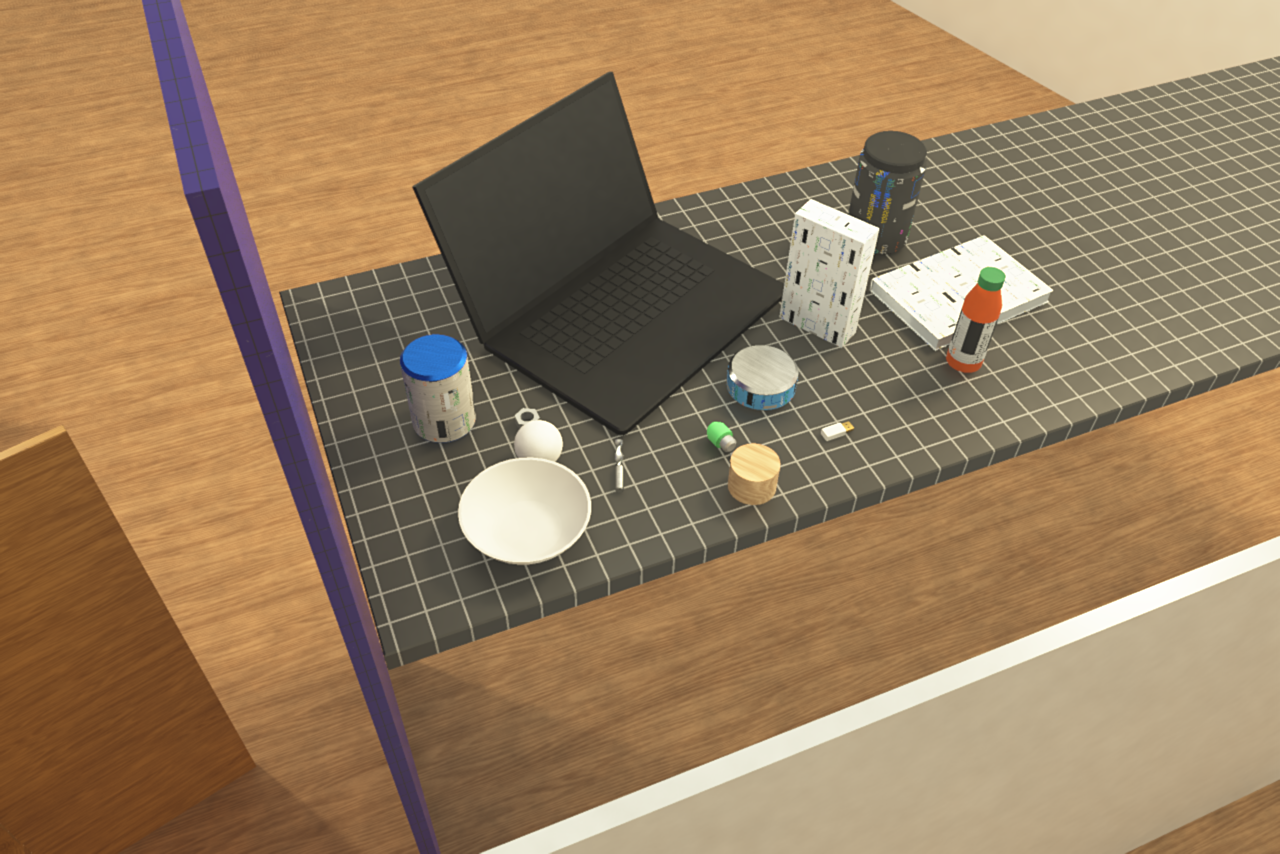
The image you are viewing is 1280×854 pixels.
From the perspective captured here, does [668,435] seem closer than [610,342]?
Yes

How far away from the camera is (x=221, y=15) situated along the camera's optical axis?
3.818 m

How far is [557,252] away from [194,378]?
1543 millimetres

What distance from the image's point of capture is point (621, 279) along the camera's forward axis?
1428 millimetres

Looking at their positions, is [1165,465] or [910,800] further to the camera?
[1165,465]

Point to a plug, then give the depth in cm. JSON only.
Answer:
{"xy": [721, 436], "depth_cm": 122.9}

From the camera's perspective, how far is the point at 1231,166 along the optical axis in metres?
1.657

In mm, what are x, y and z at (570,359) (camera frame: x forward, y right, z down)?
(1322, -86, -84)

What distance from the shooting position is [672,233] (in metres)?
1.498

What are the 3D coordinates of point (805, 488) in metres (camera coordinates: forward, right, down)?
(1.207, 0.187, 0.070)

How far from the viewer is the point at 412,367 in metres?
1.170

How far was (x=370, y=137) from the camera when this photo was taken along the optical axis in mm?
3310

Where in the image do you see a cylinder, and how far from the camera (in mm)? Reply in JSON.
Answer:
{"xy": [753, 474], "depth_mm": 1165}

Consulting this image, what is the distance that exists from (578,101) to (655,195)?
1772 mm

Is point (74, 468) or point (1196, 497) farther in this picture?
point (1196, 497)

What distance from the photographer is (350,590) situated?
3.096 ft

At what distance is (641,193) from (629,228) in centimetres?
5.3

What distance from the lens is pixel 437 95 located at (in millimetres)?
3482

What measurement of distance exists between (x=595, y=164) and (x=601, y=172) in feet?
0.049
